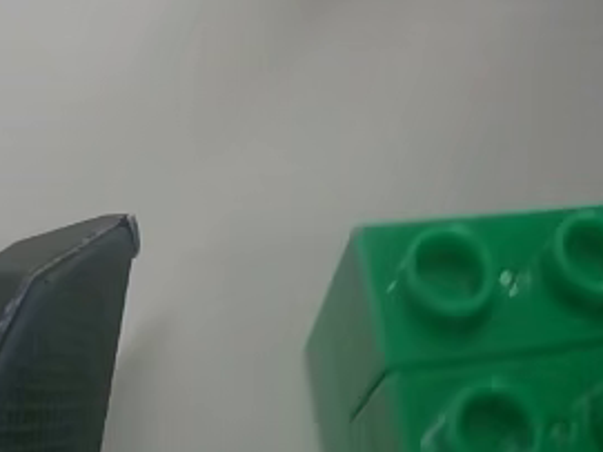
Operator: From where the camera sits, does the spot at 36,332 lie nearer than the spot at 181,377? Reply YES or NO.
Robot: YES
Operator: Compute the depth of the spot at 499,352 in camera coordinates.
Robot: That's 8.9 centimetres.
Operator: Can you measure the spot at 361,286 to the spot at 36,332?
Robot: 3.5 centimetres or so.
Operator: Estimate how far from the lens the spot at 597,341 is.
Robot: Around 9.1 centimetres.
Operator: Depth reading at the spot at 92,341?
Robot: Looks like 8.7 centimetres.
Operator: What's the distance to the spot at 386,359 from the camera position?
Robot: 8.8 centimetres from the camera.
Operator: How far is the spot at 361,286 from me, looking through this camera?
Robot: 9.4 centimetres or so.
